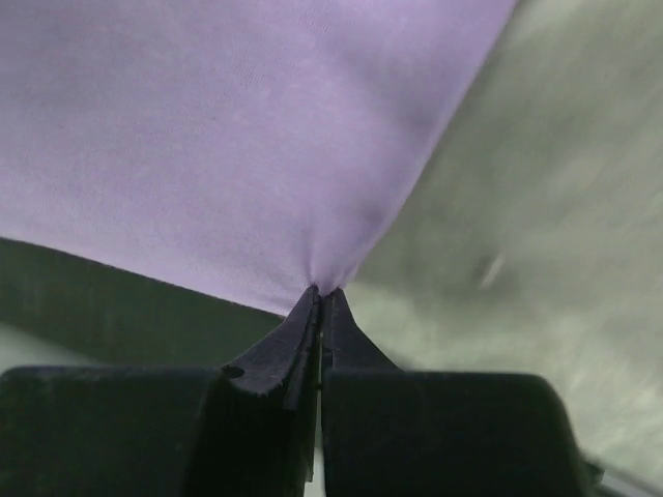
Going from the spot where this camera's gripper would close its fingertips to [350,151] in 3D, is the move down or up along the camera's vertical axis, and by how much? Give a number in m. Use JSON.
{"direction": "up", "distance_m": 0.048}

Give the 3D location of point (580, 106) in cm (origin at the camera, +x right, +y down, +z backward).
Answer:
(7.0, -4.1, -11.7)

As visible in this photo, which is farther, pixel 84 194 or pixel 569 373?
pixel 569 373

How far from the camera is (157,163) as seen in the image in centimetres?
13.7

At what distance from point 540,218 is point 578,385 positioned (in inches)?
4.43

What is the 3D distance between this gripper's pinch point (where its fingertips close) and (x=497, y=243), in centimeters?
6.7

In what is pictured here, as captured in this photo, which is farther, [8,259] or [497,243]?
[8,259]

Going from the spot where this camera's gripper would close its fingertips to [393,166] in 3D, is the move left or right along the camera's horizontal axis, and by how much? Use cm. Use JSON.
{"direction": "right", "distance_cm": 2.3}

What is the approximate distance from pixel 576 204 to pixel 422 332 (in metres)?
0.087

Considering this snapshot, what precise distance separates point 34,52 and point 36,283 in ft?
0.391

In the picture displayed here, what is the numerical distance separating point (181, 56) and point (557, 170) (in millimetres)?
121

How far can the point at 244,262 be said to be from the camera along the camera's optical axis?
0.153m

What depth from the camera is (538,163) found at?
0.130 metres

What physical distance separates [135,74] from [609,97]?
138 millimetres

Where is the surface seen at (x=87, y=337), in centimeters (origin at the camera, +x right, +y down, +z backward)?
(-13.3, 4.8, -21.2)

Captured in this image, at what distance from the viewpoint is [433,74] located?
0.113m

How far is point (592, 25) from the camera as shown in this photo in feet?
0.341

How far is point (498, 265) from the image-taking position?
0.159m

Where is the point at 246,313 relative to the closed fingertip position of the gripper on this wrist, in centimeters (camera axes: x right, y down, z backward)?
(-3.8, 1.3, -4.0)

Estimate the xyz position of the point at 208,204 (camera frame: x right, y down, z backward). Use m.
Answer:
(-0.046, -0.015, -0.144)

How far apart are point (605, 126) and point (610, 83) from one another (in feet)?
0.043

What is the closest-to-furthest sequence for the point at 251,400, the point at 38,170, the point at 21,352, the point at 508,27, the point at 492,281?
the point at 251,400, the point at 508,27, the point at 38,170, the point at 492,281, the point at 21,352

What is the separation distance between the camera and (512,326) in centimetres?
18.1

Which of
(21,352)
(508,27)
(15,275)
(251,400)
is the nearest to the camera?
(251,400)

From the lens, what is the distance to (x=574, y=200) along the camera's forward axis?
0.137 metres

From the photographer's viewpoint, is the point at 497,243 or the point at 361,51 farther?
the point at 497,243

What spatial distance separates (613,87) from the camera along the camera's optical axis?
11.3 cm
